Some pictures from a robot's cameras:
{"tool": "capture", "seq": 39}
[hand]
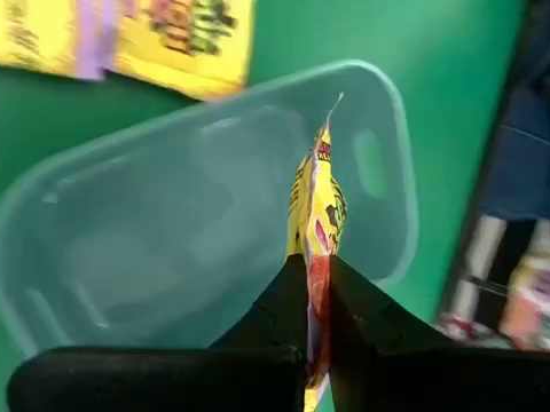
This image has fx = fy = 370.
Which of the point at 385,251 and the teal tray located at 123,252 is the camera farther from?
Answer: The point at 385,251 is deeper.
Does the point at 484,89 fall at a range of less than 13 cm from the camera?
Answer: No.
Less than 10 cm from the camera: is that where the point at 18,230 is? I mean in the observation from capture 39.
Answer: No.
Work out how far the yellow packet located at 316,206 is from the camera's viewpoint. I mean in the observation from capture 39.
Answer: The camera is 10.4 cm from the yellow packet located at 316,206.
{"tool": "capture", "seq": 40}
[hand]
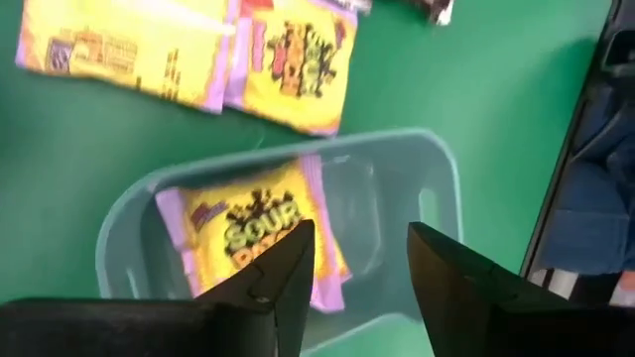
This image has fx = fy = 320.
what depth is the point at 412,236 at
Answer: Approximately 9.8 cm.
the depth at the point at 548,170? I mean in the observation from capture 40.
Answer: I'd say 29.9 cm.
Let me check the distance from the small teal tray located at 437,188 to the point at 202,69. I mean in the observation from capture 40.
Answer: Around 13.6 cm.
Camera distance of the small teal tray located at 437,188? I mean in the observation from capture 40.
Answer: Estimated at 17.7 cm.
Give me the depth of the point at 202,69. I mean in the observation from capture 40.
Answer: 15.4 cm from the camera.
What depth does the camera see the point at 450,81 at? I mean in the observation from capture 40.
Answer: I'd estimate 23.6 cm.
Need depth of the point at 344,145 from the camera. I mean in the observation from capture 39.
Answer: Roughly 23.0 cm from the viewpoint.
